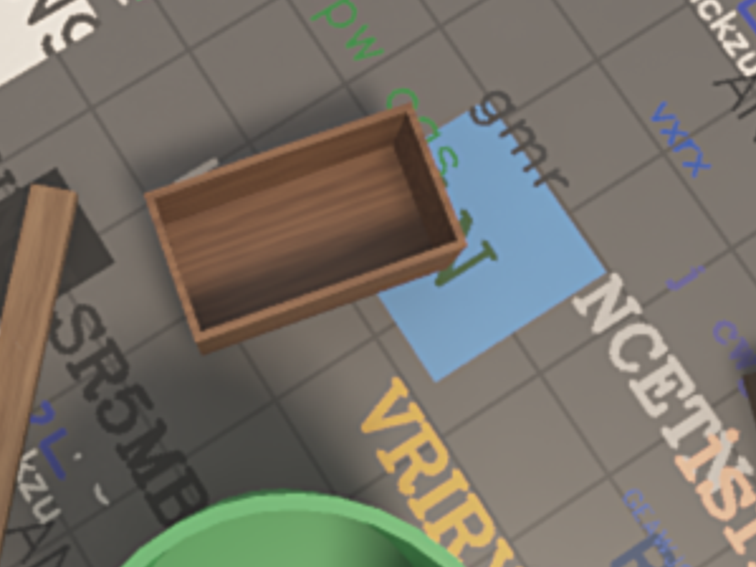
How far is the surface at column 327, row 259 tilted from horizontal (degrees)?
0
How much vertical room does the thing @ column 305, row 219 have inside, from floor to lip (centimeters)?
3.2
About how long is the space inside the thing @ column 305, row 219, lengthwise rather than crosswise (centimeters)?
6.8
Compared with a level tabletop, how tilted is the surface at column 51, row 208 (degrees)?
0
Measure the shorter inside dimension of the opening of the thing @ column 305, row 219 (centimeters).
3.6
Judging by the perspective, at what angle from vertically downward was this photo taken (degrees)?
11
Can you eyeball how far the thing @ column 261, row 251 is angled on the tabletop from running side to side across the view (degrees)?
21
